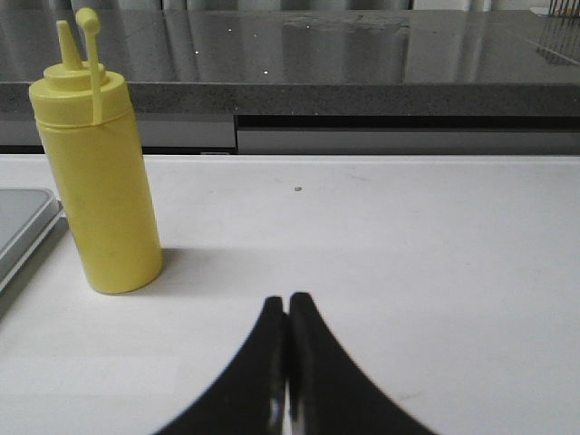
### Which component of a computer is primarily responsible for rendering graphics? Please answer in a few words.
The graphics processing unit (GPU)

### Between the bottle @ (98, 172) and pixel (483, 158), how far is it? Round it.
Roughly 46cm.

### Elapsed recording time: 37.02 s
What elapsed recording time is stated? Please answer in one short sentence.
The stated elapsed recording time is 37.02 s.

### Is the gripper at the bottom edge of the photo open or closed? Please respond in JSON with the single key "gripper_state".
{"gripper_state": "closed"}

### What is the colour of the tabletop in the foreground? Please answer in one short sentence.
The tabletop in the foreground is white.

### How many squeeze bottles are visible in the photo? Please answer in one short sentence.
There is one squeeze bottle visible.

